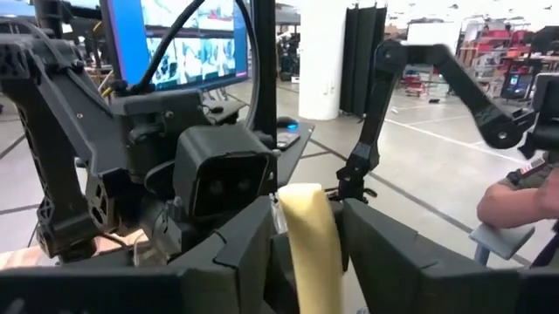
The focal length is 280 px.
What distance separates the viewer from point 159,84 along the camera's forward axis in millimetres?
792

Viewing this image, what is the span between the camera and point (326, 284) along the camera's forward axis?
116 millimetres

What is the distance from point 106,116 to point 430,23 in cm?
591.3

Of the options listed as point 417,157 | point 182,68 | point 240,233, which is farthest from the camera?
point 417,157

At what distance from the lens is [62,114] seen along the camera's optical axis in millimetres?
275

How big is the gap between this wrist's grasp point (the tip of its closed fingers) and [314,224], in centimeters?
0.7

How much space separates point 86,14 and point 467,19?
614.2 centimetres

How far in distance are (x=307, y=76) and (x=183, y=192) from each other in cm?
392.1

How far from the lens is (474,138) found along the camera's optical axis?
3879mm

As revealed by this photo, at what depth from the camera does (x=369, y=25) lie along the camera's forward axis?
12.266 ft

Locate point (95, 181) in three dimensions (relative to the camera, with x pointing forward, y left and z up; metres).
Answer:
(0.240, 0.159, -0.019)

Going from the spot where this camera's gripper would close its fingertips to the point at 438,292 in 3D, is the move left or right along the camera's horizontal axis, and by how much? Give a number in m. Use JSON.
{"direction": "right", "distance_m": 0.019}

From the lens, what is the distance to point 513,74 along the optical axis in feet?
16.34

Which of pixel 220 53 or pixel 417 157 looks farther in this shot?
pixel 417 157

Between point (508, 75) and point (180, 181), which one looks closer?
point (180, 181)

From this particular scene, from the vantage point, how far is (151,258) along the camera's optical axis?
0.53 meters

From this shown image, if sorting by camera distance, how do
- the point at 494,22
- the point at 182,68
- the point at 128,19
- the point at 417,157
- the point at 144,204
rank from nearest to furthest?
the point at 144,204, the point at 128,19, the point at 182,68, the point at 417,157, the point at 494,22

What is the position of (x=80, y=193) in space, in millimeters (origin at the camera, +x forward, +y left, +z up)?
(444, 319, -54)

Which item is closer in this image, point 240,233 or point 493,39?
point 240,233

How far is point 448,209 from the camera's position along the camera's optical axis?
2.26 metres

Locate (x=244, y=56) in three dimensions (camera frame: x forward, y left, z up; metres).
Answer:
(1.191, 0.160, 0.436)

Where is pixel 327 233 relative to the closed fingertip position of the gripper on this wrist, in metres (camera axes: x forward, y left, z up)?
(0.003, -0.008, -0.010)

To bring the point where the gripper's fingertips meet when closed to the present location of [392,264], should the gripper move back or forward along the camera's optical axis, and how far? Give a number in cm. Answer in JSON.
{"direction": "back", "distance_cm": 4.1}

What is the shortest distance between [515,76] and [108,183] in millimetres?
6572

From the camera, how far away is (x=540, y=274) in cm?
3.5

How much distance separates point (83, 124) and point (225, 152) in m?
0.20

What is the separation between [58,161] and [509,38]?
6.61 metres
